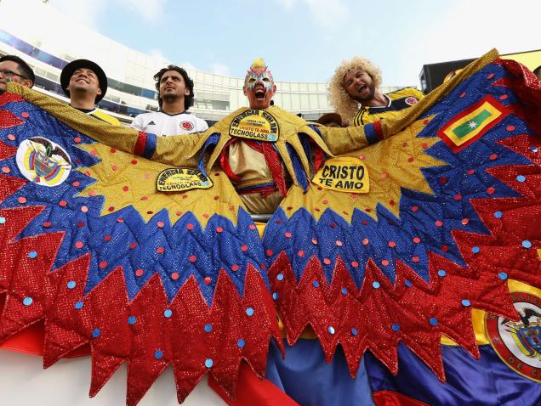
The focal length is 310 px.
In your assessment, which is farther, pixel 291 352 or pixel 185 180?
pixel 185 180

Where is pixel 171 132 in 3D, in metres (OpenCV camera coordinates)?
(-0.93, -0.65, 2.87)

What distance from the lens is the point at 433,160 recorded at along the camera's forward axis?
1590 millimetres

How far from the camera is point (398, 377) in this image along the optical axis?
44.4 inches

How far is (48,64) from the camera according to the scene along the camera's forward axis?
23.3 m

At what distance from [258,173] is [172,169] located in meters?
0.51

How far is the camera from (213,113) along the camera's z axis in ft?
95.6

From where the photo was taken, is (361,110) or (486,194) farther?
(361,110)

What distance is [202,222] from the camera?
1.47 metres

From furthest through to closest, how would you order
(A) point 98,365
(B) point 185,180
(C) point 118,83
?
(C) point 118,83, (B) point 185,180, (A) point 98,365

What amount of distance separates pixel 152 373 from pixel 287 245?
74 centimetres

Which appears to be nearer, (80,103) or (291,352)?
(291,352)

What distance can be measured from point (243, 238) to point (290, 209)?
14.5 inches

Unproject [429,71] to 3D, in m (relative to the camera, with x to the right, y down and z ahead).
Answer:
(3.37, -2.80, 6.71)

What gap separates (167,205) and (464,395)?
144 cm

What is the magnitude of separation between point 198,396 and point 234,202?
2.88ft

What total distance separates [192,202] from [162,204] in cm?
15

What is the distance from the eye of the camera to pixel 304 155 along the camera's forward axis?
1.93 m

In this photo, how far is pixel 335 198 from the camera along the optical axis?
1718 millimetres

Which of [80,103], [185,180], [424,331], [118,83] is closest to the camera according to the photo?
[424,331]

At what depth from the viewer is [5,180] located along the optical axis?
1249 mm

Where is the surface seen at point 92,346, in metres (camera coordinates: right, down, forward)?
(-0.60, 0.49, 1.02)

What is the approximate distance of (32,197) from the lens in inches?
50.6
